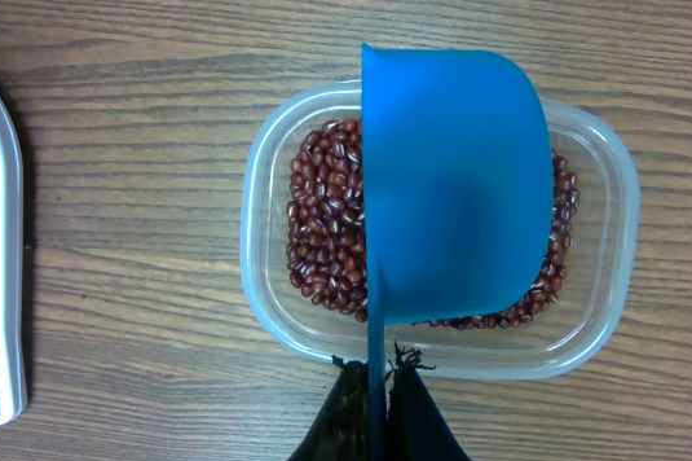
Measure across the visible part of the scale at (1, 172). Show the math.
True size: about 18.0 cm
Opposite edges: (3, 108), (3, 424)
Apparent size = 424 - 108 = 316 px
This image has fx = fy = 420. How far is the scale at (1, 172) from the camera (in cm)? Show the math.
Distance from the camera = focal length * true size / apparent size = 420 * 18.0 / 316 = 23.9 cm
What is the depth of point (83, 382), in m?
0.255
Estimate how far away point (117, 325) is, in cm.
25.0
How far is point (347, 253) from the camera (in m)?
0.193
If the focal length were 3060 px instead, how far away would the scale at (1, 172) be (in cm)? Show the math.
Distance from the camera = focal length * true size / apparent size = 3060 * 18.0 / 316 = 174.3 cm
